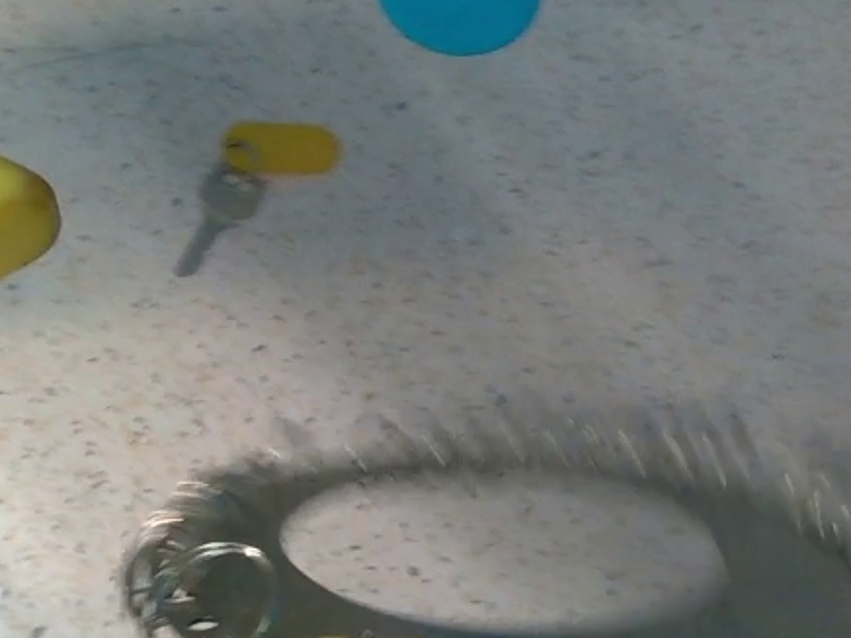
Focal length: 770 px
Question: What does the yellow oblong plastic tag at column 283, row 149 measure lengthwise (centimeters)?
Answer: I'd guess 4.8 centimeters.

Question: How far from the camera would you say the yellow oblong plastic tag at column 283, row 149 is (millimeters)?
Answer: The depth is 322 millimeters.

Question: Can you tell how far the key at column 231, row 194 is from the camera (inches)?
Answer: The key at column 231, row 194 sits about 12.5 inches away.

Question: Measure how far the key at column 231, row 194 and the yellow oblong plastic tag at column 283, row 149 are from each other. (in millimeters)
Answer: They're about 30 millimeters apart.

